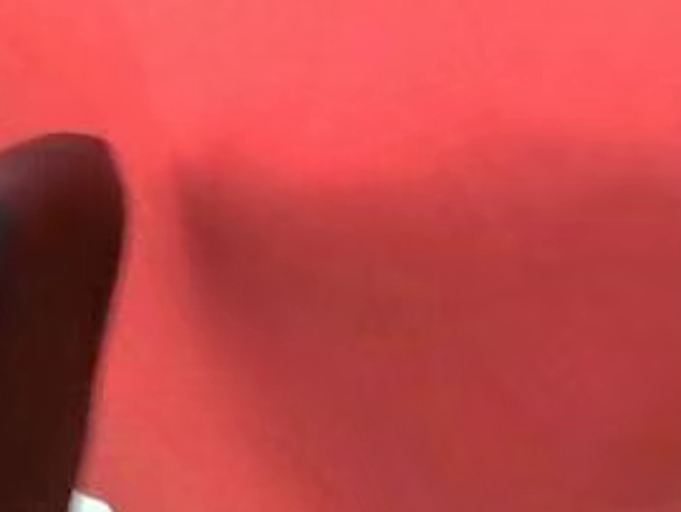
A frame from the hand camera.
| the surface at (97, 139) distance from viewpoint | 9 centimetres. |
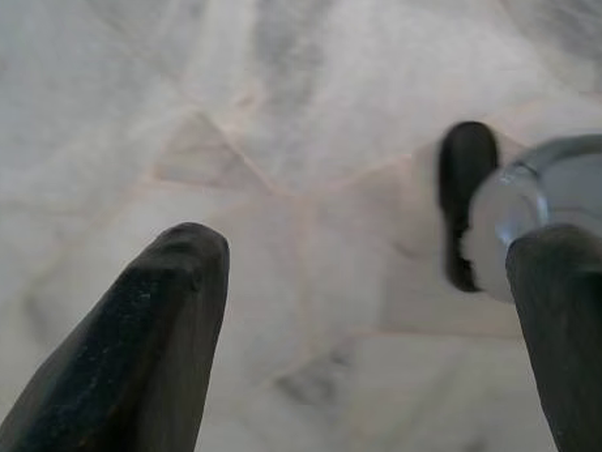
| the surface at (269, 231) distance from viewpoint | 65 centimetres. |
